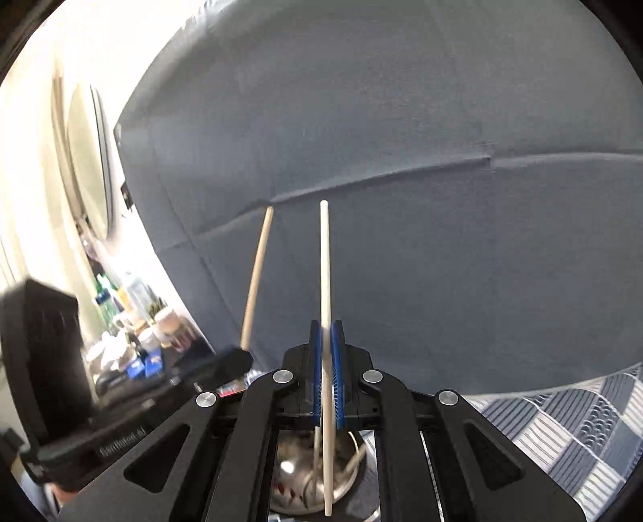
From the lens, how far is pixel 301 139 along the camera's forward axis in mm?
201

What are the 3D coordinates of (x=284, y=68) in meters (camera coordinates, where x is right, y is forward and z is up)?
(-0.033, 0.170, 0.183)

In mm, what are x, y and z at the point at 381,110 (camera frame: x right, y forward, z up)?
(47, 161, 123)

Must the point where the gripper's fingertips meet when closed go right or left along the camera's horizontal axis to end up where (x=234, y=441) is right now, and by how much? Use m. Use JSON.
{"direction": "left", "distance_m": 0.024}

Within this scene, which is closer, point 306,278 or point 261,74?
point 261,74

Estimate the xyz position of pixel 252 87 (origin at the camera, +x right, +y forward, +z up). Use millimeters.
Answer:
(-68, 191, 180)

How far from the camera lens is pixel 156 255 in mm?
460

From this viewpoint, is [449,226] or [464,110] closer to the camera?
[464,110]

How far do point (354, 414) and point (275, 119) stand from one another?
23.5 cm

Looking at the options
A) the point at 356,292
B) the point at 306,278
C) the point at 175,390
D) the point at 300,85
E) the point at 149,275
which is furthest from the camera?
the point at 149,275

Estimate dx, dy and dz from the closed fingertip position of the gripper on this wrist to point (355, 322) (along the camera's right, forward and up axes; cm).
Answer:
(4.0, 15.6, -2.8)

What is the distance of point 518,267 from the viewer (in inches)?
6.59

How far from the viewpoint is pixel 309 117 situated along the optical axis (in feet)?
0.616

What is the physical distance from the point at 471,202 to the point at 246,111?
227 mm

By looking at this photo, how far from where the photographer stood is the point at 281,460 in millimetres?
185

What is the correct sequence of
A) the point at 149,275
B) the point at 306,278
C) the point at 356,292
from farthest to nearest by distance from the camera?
1. the point at 149,275
2. the point at 306,278
3. the point at 356,292

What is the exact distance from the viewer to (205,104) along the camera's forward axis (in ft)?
0.730

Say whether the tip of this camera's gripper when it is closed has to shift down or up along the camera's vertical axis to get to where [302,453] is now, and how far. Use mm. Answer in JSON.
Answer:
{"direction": "down", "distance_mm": 146}

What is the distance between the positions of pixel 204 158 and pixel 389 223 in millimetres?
231

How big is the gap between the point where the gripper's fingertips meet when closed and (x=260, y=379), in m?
0.057

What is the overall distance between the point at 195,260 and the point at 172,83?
0.291 meters

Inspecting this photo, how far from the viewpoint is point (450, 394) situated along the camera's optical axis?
65 mm

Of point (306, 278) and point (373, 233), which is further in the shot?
point (306, 278)

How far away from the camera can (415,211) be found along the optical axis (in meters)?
0.190

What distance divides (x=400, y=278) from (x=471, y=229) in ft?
0.273

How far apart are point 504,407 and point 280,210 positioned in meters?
0.391

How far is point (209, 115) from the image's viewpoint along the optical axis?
0.228 meters
